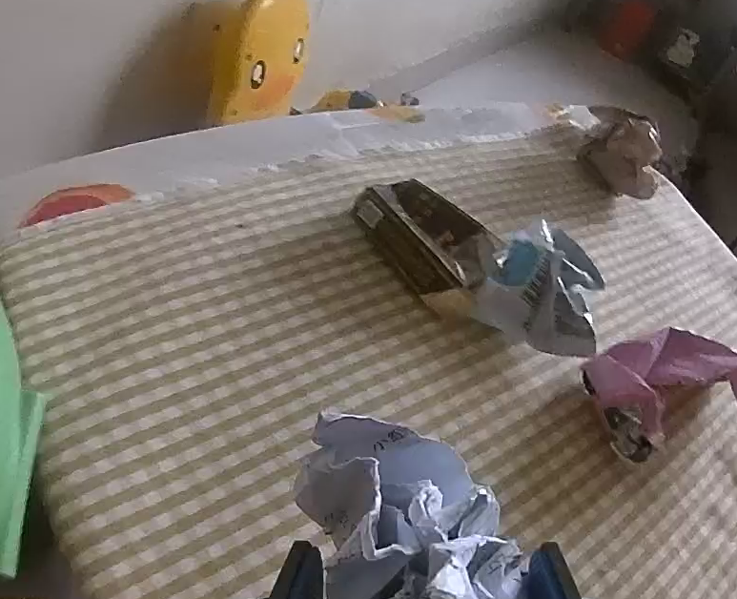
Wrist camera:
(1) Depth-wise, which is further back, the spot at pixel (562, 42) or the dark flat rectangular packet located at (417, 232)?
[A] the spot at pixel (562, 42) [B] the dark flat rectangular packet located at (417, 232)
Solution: A
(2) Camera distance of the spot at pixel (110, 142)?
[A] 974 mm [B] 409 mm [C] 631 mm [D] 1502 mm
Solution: C
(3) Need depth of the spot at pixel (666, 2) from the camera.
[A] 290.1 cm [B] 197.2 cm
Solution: B
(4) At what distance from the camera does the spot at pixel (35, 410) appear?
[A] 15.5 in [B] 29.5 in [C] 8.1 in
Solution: C
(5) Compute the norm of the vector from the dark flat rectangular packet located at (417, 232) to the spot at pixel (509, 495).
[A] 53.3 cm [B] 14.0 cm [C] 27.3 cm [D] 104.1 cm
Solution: B
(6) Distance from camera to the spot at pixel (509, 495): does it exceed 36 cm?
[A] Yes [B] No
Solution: B
